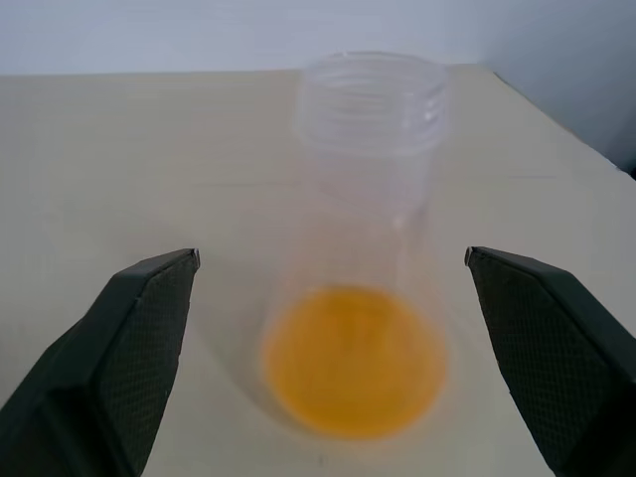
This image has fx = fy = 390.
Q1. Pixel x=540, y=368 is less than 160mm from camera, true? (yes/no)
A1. yes

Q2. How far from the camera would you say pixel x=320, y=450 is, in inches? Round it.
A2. 7in

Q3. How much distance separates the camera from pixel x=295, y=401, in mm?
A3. 188mm

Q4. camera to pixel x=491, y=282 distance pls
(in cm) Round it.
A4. 9cm

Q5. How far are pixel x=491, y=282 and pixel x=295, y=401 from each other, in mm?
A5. 130mm

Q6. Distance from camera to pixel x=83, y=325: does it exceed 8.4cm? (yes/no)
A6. no

